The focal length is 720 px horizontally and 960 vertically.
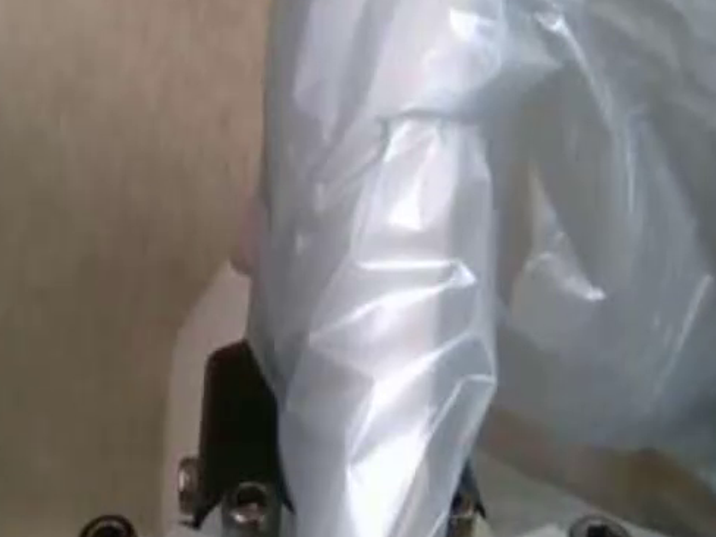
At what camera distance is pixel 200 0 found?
0.464 metres

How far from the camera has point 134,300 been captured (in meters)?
0.388

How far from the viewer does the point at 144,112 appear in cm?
42.6

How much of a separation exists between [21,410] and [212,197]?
0.502 ft

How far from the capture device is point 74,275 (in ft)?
1.227

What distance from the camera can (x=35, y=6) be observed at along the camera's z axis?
403 mm

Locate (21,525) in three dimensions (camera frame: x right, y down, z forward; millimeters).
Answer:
(-161, 93, 318)

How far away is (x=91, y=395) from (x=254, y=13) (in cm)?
22.9

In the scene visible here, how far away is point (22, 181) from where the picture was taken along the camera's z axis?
374 millimetres

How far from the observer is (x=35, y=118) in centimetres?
38.8

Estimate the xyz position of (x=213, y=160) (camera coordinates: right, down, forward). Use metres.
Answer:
(-0.091, -0.050, 0.442)

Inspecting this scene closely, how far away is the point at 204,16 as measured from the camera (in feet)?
1.518

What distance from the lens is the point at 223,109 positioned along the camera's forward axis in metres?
0.455

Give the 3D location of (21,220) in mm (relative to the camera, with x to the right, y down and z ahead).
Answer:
(-183, -20, 367)
